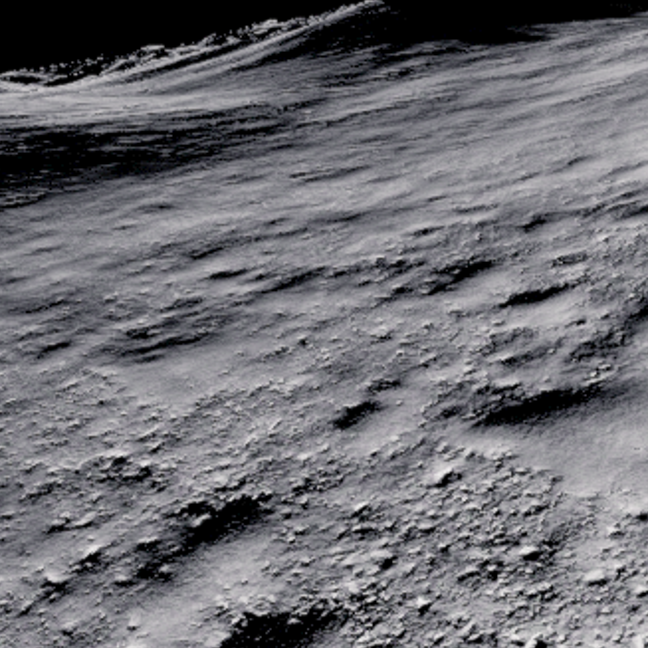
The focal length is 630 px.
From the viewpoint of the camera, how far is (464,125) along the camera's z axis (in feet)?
45.9

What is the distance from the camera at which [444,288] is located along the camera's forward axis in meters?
6.69

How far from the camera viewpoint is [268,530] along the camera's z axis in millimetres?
3947

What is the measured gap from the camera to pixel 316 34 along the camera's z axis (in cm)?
3381

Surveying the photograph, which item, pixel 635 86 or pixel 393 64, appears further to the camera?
pixel 393 64

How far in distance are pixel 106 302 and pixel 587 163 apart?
7223 mm

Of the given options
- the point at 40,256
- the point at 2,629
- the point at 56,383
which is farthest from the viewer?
the point at 40,256

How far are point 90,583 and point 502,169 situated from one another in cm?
873

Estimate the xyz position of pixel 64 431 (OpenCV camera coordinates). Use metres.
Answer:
(-2.27, 0.95, 5.62)

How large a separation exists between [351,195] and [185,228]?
2.82m

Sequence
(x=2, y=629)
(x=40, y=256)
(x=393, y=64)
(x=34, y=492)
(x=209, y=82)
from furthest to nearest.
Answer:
(x=209, y=82), (x=393, y=64), (x=40, y=256), (x=34, y=492), (x=2, y=629)

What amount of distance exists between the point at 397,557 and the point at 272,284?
4830mm

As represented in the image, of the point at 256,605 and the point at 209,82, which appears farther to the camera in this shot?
the point at 209,82

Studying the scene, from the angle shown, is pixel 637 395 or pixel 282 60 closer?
pixel 637 395

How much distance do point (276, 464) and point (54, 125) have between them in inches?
750

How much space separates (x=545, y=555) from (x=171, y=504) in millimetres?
2505

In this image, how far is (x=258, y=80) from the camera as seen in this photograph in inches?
1058

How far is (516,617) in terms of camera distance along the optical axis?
2.91 m

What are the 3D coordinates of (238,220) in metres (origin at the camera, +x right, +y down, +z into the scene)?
(-1.37, -1.67, 10.53)

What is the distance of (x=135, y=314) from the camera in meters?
7.81

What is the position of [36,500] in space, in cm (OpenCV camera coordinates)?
(-213, 132, 476)

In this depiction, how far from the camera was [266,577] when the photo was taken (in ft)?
11.8

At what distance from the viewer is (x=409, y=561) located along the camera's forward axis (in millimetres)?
3423
